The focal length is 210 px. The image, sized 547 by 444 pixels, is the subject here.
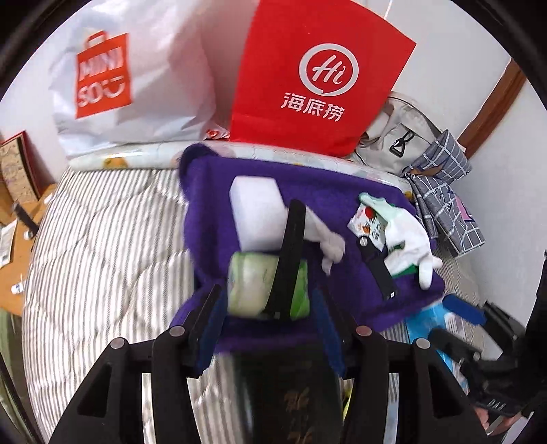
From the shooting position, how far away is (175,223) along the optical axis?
8.56 inches

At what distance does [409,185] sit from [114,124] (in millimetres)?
491

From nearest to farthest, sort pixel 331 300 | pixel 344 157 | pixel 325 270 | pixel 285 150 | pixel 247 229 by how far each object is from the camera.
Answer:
pixel 331 300 < pixel 247 229 < pixel 325 270 < pixel 285 150 < pixel 344 157

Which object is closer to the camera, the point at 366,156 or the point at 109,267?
the point at 109,267

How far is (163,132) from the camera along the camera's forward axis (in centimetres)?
21.7

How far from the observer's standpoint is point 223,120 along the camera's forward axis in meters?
0.297

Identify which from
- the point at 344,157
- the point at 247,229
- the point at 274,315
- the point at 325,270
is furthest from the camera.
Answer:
the point at 344,157

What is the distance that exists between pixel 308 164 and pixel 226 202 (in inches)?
4.89

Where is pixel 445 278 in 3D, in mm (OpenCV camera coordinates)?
(354, 83, 309)

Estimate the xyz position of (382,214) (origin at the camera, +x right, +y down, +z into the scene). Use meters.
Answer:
(0.150, -0.030, 0.254)

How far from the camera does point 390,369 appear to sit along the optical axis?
62mm

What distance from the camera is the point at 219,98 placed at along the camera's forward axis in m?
0.271

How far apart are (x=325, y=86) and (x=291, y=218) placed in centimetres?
19.7

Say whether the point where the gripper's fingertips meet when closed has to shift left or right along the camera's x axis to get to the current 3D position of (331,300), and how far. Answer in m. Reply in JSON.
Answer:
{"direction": "right", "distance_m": 0.031}

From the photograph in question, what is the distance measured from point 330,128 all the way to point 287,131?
0.233ft

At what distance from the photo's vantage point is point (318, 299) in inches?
4.21

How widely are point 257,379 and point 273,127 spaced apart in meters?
0.314

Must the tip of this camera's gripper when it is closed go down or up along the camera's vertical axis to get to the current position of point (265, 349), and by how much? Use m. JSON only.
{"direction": "down", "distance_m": 0.040}

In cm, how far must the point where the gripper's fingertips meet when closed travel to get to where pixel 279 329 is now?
6.5

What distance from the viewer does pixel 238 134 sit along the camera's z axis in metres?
0.298

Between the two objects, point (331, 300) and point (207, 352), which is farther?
point (331, 300)

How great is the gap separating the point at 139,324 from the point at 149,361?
0.414 feet

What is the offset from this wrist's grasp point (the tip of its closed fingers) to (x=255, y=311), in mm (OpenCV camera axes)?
(-12, 27, 37)

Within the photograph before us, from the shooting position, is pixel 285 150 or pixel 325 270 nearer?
pixel 325 270

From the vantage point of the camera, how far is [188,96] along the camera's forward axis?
197mm

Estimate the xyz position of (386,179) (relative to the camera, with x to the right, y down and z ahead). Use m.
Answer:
(0.204, -0.102, 0.321)

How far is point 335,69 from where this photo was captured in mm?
203
